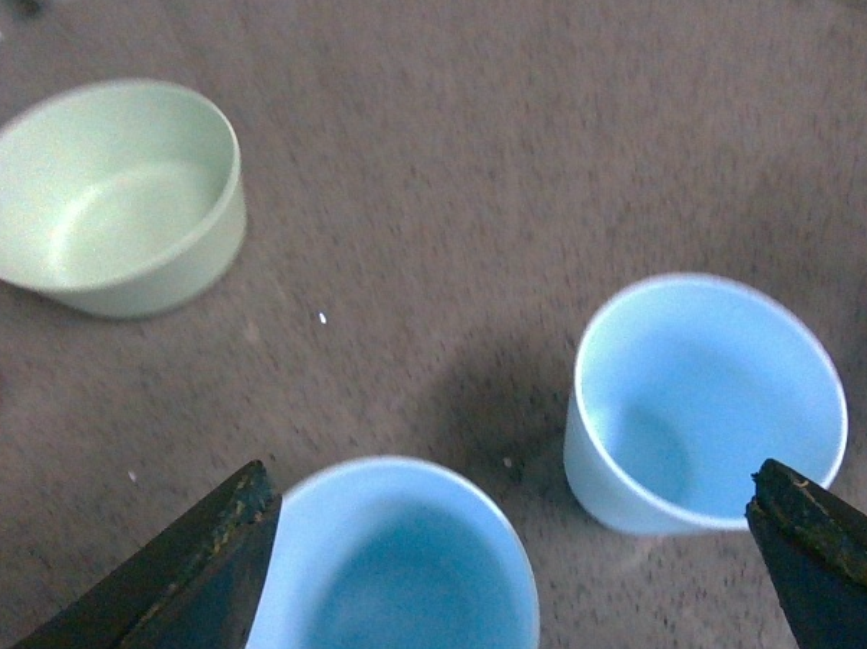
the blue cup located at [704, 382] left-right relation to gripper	right
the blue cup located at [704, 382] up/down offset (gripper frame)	5 centimetres down
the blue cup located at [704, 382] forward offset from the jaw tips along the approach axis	10 centimetres
